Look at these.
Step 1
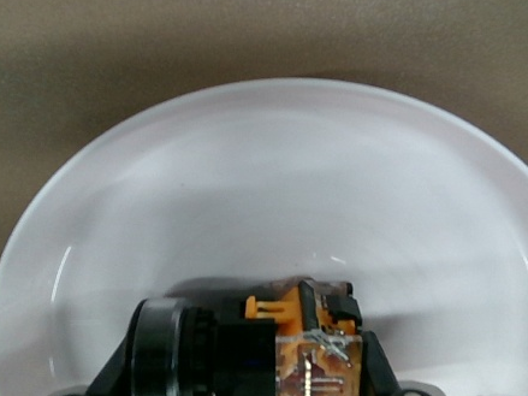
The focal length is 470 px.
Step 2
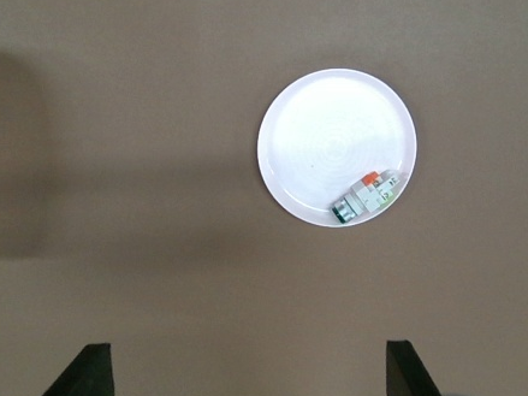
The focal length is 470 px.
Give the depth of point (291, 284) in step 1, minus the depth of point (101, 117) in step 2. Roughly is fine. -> -16 inches
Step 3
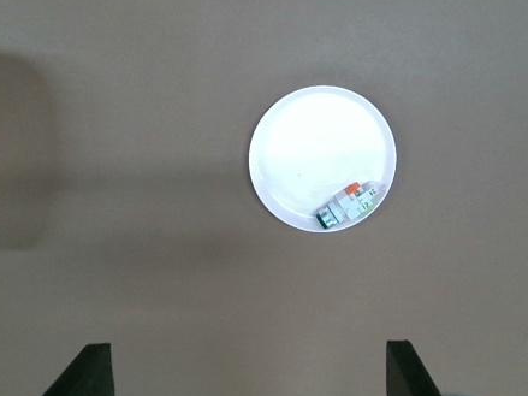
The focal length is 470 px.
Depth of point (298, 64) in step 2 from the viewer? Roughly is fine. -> approx. 21 inches
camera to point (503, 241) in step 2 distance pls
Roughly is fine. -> approx. 22 inches
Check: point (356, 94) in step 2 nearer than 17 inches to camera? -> no
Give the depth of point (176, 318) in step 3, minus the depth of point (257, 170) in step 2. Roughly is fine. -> 3 inches
